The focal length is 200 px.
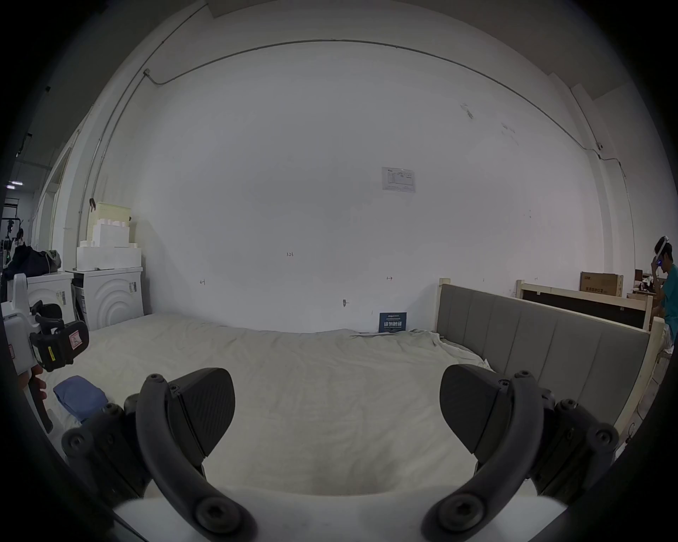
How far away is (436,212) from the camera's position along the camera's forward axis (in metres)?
1.20

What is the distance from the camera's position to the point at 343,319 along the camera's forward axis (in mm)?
1216

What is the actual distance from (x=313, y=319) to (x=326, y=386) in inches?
24.87

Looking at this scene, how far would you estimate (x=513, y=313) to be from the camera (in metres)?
0.52

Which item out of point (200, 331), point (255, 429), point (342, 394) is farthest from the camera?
point (200, 331)

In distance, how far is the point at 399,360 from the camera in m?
0.77

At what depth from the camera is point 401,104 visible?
1143 millimetres

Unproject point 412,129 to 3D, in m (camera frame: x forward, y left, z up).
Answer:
(1.158, -0.532, 1.031)

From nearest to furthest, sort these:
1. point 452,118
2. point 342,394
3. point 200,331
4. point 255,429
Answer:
point 255,429
point 342,394
point 200,331
point 452,118

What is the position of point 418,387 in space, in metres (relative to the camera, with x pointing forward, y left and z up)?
(0.564, -0.264, -0.385)

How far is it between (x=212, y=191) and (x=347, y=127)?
1036 mm

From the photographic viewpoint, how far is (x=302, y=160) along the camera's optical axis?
115.9 centimetres

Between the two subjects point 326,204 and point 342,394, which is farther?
point 326,204

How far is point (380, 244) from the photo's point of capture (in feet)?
3.94

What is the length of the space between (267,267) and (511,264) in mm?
1823

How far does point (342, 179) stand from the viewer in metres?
1.17

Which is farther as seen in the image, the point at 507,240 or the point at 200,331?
the point at 507,240

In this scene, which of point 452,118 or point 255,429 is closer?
point 255,429

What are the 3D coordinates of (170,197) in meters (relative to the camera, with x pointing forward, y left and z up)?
(1.147, 1.336, 0.585)

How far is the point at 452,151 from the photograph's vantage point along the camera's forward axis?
1.17 metres

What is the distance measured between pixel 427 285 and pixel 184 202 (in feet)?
6.02

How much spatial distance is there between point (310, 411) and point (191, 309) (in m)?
1.24

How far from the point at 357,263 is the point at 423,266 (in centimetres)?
43.4
